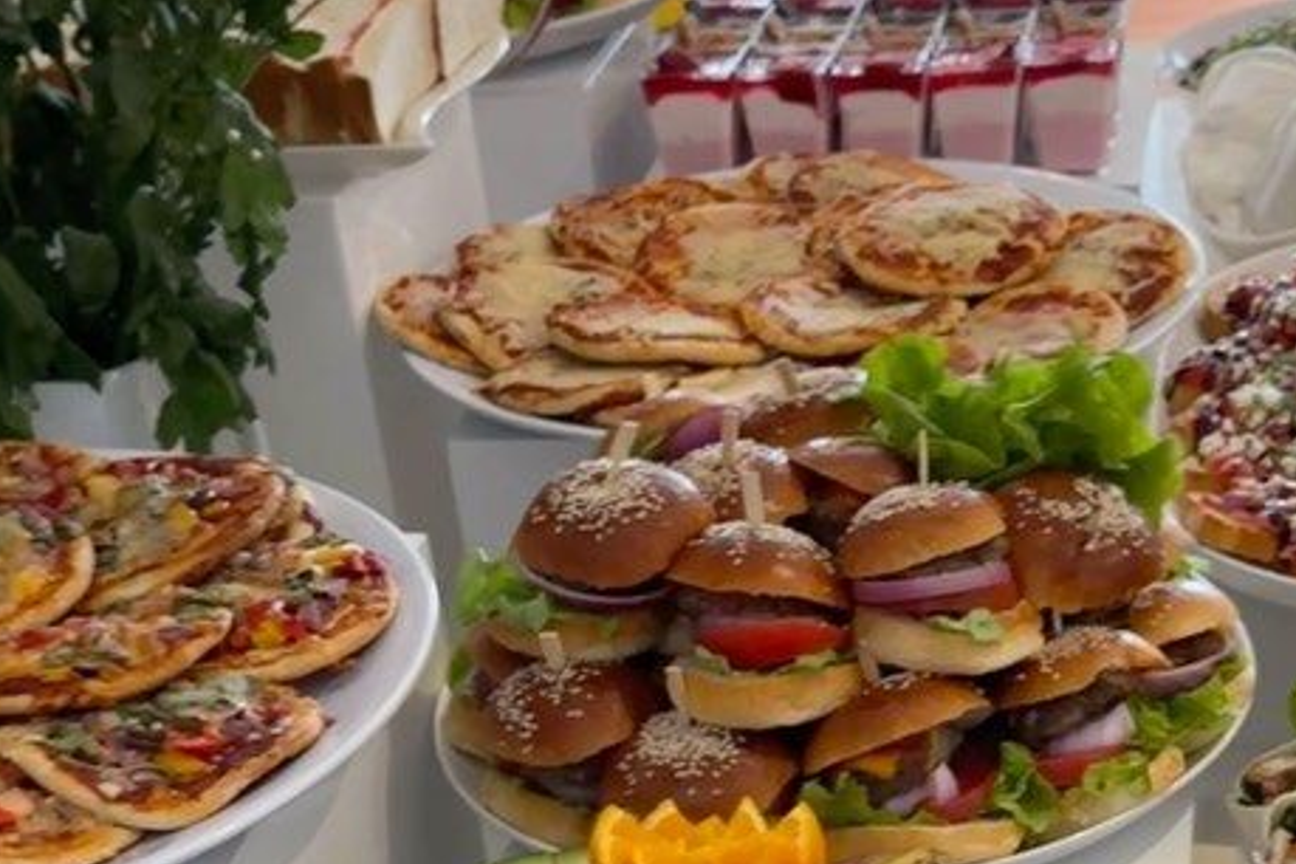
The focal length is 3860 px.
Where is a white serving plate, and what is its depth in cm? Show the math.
Position in the image: (724, 179)
Opposite edges: (427, 388), (1187, 221)
Apparent size = √((1187 − 427)² + (388 − 221)²) = 778 px
Actual size ≈ 39.0 cm
Distance from the camera = focal length × actual size / apparent size = 3860 × 39.0 / 778 = 193.5 cm
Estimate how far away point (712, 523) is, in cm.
143.9
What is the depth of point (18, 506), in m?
1.419
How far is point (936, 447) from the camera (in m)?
1.490
